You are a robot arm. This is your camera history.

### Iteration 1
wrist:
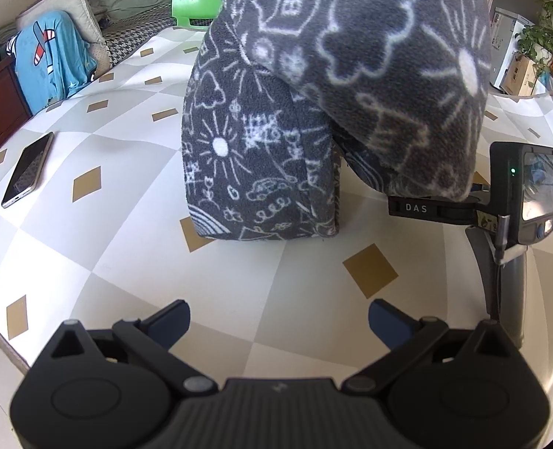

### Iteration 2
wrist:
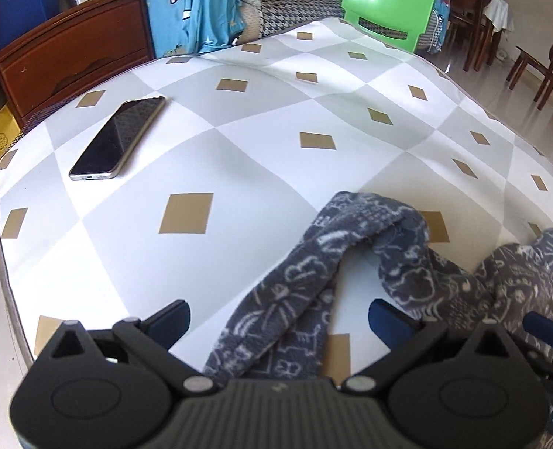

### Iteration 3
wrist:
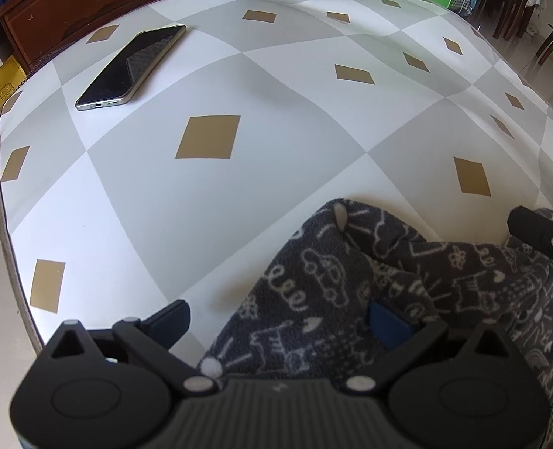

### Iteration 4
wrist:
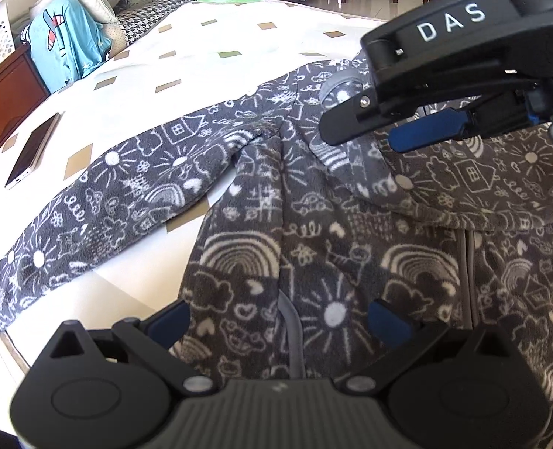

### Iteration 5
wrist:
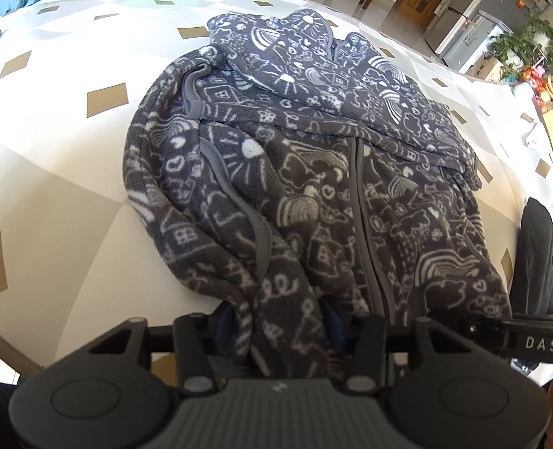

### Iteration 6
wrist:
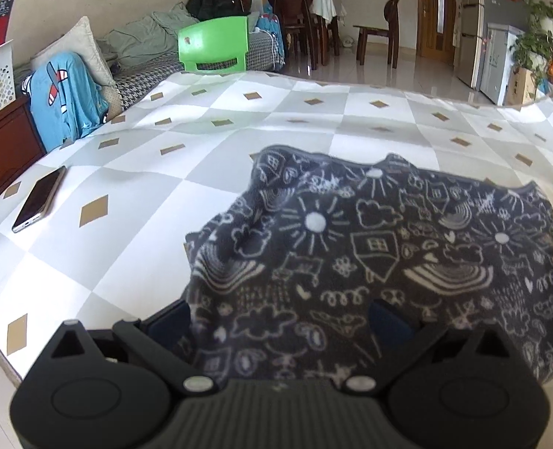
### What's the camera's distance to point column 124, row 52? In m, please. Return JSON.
{"estimate_m": 1.042}

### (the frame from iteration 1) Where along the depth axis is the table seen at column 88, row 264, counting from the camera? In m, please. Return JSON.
{"estimate_m": 0.229}

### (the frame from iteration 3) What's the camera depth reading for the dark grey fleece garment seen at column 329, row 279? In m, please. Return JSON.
{"estimate_m": 0.133}

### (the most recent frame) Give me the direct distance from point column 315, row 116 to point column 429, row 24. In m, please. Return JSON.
{"estimate_m": 4.358}

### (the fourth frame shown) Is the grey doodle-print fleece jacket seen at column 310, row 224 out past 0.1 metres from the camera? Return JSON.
{"estimate": true}

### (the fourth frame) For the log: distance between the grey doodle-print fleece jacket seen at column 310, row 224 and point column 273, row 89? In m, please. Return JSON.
{"estimate_m": 0.186}

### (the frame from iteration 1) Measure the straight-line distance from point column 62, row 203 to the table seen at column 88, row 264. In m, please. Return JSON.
{"estimate_m": 0.110}

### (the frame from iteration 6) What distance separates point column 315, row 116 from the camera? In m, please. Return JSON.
{"estimate_m": 0.583}

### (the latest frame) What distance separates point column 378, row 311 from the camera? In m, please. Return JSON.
{"estimate_m": 0.119}

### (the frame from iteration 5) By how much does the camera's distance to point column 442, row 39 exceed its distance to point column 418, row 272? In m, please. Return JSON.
{"estimate_m": 1.643}

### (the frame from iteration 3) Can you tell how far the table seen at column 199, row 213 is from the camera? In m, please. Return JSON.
{"estimate_m": 0.183}

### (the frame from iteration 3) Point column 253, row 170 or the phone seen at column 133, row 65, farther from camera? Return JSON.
{"estimate": "phone seen at column 133, row 65"}

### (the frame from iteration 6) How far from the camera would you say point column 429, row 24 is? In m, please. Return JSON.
{"estimate_m": 2.921}

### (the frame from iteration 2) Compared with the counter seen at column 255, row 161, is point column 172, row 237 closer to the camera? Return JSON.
{"estimate": true}

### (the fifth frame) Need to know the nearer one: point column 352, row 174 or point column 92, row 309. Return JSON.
{"estimate": "point column 92, row 309"}

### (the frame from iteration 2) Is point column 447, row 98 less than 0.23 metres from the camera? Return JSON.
{"estimate": false}

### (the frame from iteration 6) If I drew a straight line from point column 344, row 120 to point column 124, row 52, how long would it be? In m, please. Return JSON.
{"estimate_m": 1.233}

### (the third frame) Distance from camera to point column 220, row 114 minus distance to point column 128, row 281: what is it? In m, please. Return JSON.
{"estimate_m": 0.047}

